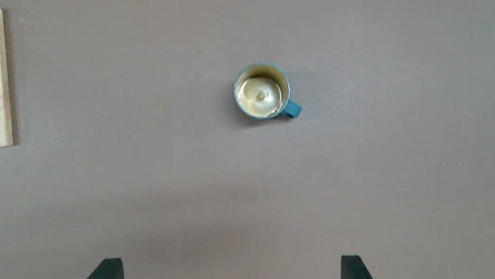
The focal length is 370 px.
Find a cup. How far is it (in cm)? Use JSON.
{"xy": [261, 89], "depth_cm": 62.6}
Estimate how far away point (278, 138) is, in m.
0.632
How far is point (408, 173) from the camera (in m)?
0.628
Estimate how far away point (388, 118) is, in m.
0.630
